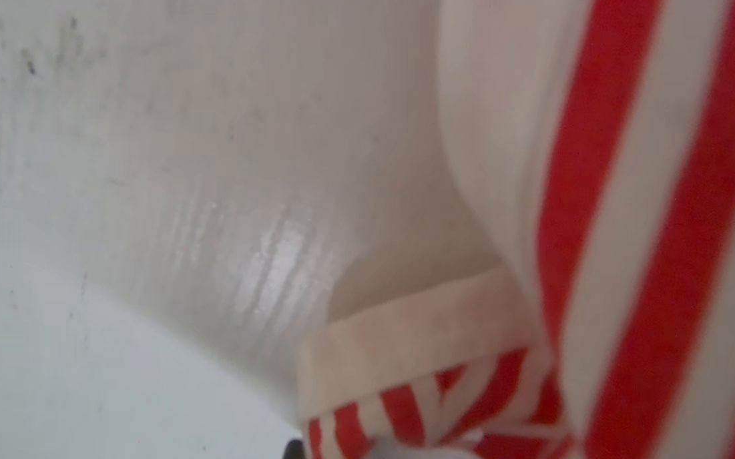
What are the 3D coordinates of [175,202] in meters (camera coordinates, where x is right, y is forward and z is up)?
(-0.041, 0.091, 0.005)

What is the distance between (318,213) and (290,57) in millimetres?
28

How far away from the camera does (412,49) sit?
7.4cm

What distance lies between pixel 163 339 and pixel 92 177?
3.9cm

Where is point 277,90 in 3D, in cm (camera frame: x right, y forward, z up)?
(-1.7, 7.9, 2.4)

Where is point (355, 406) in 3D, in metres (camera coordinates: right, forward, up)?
(-0.003, 0.087, -0.032)

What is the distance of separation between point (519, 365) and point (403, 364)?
2.1cm

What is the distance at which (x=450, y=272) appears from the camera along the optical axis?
0.086m

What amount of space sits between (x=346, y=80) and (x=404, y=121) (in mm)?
12

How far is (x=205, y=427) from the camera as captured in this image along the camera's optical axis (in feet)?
0.364

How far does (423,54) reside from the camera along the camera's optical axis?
0.074 metres

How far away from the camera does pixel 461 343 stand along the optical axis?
0.283ft

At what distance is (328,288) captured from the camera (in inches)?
3.61

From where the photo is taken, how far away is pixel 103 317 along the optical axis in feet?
0.343

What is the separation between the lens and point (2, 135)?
92mm

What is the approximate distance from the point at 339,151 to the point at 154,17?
0.137 ft

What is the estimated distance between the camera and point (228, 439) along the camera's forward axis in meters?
0.111
